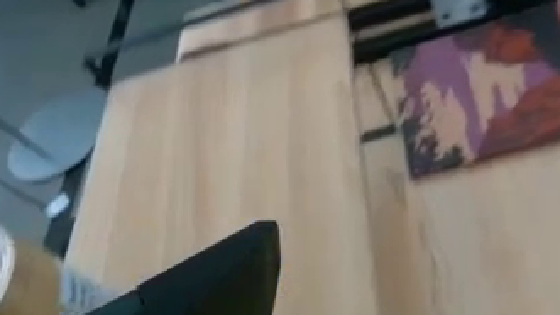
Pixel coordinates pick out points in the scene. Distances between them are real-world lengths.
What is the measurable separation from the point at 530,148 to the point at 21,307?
377 mm

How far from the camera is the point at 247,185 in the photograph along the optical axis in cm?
34.5

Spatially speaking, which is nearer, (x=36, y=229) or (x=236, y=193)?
(x=236, y=193)

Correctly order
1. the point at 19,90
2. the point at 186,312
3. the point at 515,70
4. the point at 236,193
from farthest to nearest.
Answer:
the point at 19,90
the point at 515,70
the point at 236,193
the point at 186,312

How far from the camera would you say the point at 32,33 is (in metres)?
2.572

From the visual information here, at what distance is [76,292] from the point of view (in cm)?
24.5

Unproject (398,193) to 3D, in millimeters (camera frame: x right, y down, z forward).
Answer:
(103, 32, 467)

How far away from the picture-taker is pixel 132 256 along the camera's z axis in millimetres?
351

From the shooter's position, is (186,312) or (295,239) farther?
(295,239)

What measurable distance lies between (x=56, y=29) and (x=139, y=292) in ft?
8.723

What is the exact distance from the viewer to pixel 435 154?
1.522ft

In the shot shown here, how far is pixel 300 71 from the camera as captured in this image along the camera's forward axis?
0.386 m

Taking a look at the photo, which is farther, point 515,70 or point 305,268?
point 515,70

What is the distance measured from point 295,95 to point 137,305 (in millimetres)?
307

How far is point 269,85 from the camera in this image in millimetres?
390

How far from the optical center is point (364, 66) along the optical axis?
572 mm

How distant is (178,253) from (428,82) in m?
0.294

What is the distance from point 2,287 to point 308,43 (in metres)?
0.254

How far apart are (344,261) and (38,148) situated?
188.3 cm

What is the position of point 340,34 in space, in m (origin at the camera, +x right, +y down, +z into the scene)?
(0.044, -0.088, 0.391)

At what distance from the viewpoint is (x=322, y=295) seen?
0.282 m

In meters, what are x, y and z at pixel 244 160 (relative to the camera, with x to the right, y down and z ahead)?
(-0.021, 0.001, 0.359)

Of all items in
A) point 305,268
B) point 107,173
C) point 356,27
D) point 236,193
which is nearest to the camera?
point 305,268
